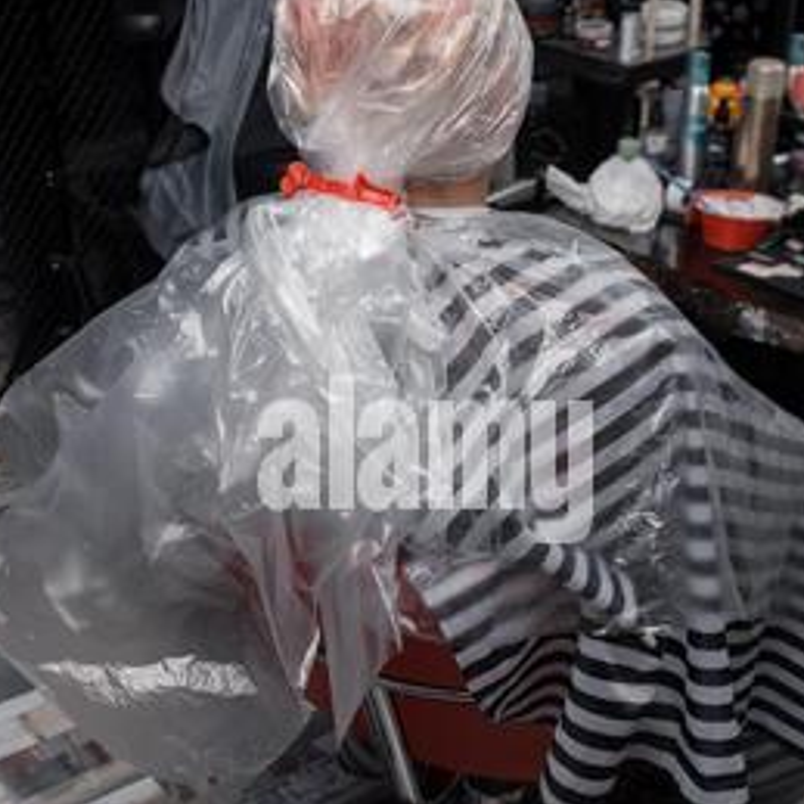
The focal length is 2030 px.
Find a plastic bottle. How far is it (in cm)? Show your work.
Position in the image: (696, 116)
Edges: (693, 184), (700, 51)
Size in pixels = √((700 - 693)² + (184 - 51)²) = 133 px
Physical size ≈ 17.6 cm
Distance = focal length × physical size / size in pixels = 2030 × 17.6 / 133 = 268.6 cm
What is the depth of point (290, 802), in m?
2.519
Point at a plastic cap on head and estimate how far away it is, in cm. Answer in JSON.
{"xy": [398, 51], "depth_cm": 173.8}
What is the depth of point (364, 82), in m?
1.752
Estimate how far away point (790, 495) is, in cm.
197.4
